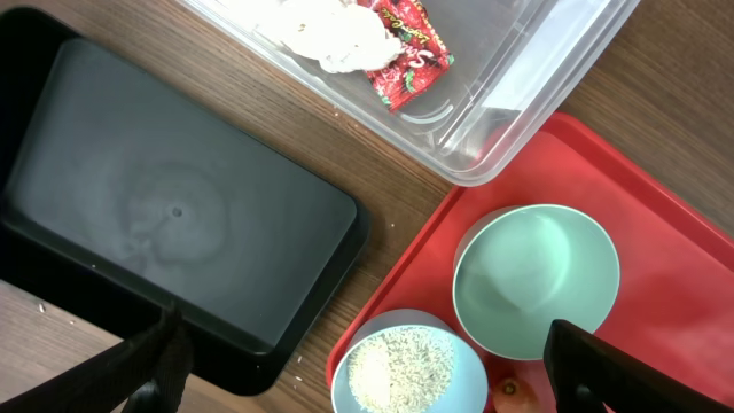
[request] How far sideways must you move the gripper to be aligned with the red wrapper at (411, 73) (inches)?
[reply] right: 1.2 inches
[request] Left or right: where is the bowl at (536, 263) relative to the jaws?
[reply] right
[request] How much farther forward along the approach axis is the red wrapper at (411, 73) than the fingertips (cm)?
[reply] 20.0 centimeters
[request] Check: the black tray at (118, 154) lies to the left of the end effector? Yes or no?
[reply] yes
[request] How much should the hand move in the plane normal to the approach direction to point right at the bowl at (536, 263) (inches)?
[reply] right: 5.5 inches, down: 4.1 inches
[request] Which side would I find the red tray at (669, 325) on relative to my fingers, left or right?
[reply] right
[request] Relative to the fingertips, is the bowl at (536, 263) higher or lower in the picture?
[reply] higher
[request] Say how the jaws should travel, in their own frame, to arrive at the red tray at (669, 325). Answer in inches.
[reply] right: 10.5 inches, down: 6.5 inches, forward: 7.0 inches
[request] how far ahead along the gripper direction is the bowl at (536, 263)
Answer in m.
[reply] 0.187 meters
